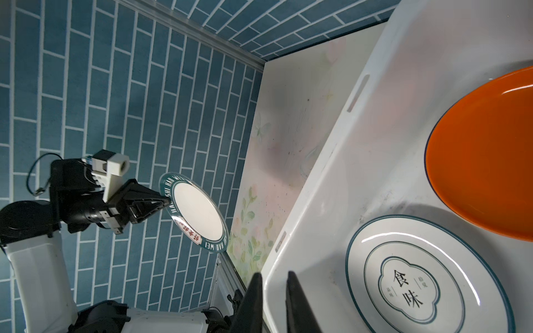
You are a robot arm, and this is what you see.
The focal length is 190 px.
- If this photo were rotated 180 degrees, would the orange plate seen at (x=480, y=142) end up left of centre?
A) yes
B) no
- A
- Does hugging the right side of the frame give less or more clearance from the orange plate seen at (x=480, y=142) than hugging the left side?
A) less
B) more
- A
